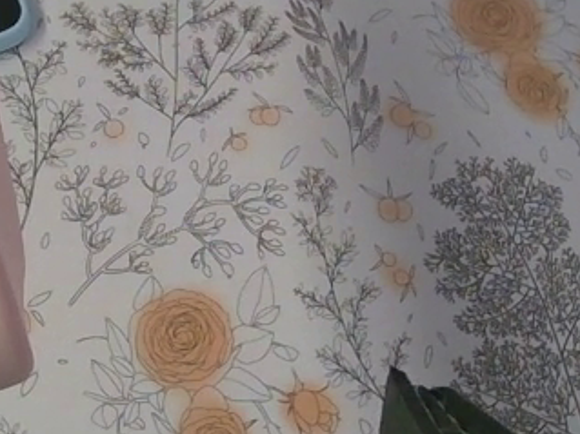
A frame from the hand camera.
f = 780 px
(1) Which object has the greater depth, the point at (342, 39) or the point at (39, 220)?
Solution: The point at (342, 39)
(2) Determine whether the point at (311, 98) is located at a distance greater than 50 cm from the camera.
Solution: No
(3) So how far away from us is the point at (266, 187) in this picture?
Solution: 33.7 cm
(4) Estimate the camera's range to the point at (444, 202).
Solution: 35.1 cm
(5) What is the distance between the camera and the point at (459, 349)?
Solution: 32.8 cm
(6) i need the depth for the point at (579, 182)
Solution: 36.7 cm
